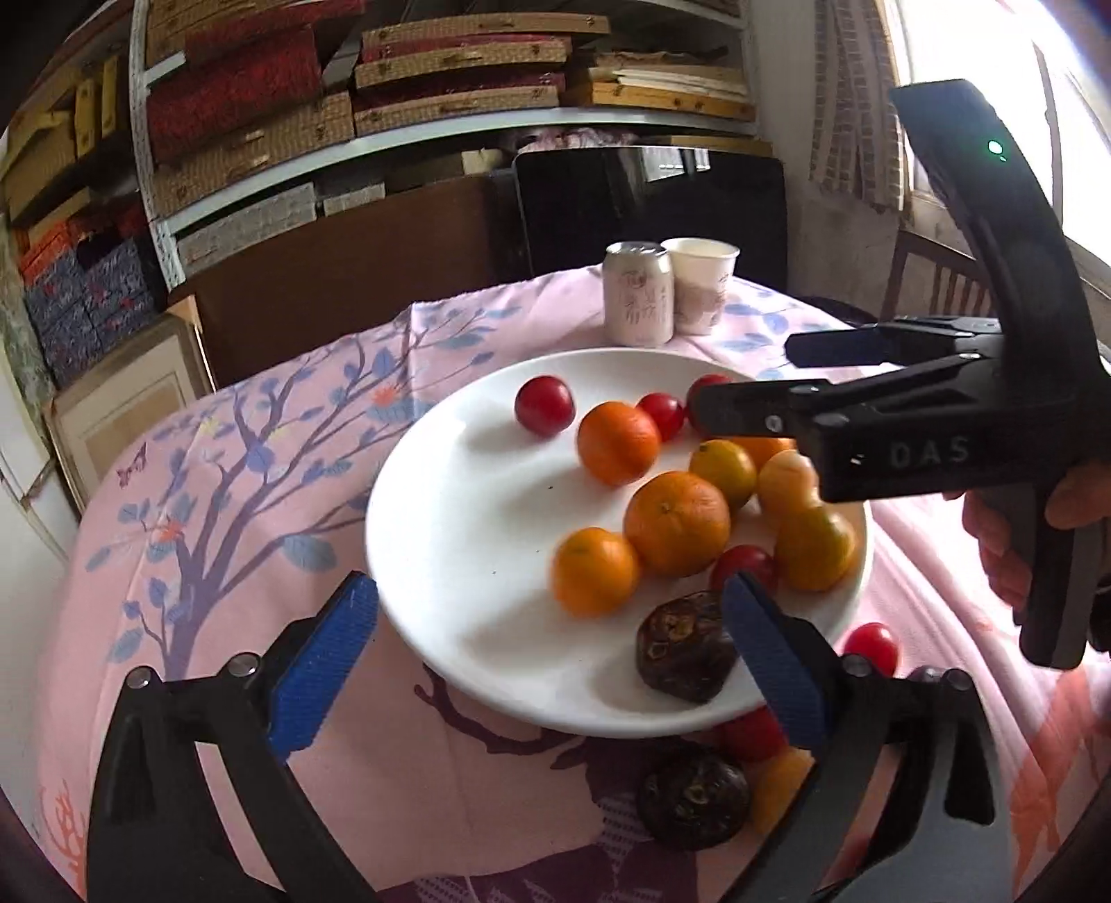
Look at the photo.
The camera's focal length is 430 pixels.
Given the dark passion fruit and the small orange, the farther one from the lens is the small orange.
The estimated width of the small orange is 36 mm.
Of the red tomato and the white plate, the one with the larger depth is the white plate.
